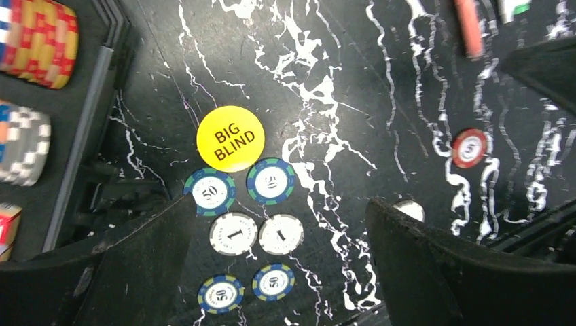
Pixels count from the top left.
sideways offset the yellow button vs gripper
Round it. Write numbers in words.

Four centimetres to the left

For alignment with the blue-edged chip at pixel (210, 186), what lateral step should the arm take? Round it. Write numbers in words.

Five centimetres to the left

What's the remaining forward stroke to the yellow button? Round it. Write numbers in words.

Eight centimetres

